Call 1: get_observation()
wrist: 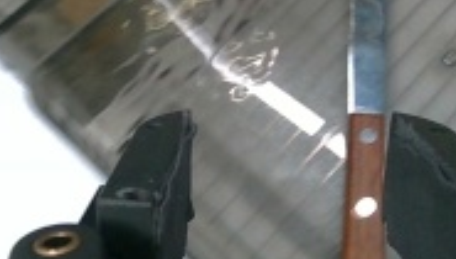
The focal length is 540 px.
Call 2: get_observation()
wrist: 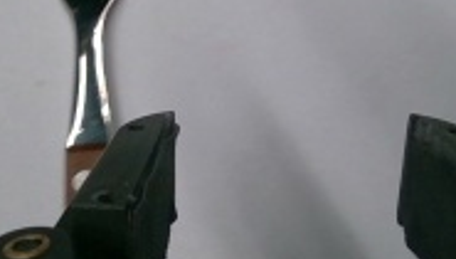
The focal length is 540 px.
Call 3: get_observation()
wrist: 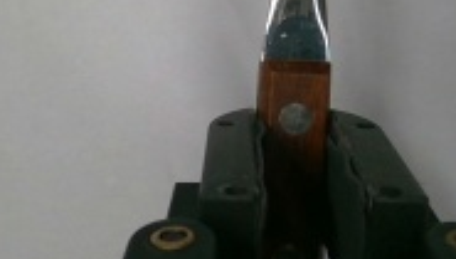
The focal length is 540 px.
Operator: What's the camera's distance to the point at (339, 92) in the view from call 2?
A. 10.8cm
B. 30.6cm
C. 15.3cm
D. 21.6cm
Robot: C. 15.3cm
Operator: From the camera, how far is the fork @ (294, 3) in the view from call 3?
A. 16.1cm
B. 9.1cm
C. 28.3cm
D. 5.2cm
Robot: B. 9.1cm
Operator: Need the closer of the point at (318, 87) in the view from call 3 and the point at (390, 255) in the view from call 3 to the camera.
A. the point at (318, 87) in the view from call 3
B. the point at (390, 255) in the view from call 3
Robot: B. the point at (390, 255) in the view from call 3
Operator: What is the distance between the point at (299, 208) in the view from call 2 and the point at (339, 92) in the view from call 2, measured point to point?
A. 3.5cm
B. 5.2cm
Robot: A. 3.5cm
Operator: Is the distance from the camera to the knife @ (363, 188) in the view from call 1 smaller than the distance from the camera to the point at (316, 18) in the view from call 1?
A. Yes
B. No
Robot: A. Yes
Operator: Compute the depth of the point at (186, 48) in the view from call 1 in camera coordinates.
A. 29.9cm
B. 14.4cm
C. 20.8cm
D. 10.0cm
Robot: C. 20.8cm
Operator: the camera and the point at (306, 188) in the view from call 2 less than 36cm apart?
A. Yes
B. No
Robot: A. Yes
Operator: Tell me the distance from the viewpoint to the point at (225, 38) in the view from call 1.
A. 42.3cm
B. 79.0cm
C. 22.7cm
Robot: C. 22.7cm
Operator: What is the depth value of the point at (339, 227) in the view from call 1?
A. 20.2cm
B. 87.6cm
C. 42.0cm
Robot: A. 20.2cm
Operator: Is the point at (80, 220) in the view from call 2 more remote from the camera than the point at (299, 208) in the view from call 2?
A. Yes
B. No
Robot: B. No
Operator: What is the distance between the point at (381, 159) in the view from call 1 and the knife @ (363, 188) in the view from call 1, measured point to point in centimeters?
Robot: 1.4cm
